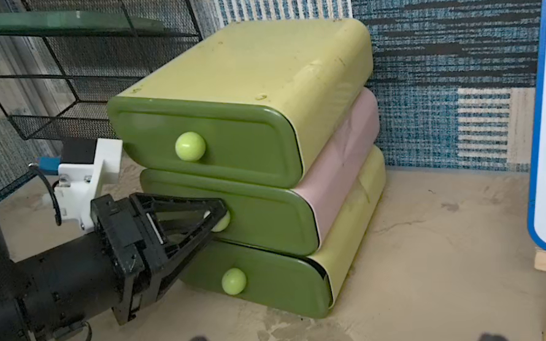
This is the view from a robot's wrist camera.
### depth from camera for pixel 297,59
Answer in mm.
385 millimetres

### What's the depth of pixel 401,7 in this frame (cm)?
51.6 centimetres

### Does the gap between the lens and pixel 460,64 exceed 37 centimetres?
Yep

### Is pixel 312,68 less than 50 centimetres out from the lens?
Yep

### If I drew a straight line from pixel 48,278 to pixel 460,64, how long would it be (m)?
0.494 metres

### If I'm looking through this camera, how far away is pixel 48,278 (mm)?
326 millimetres

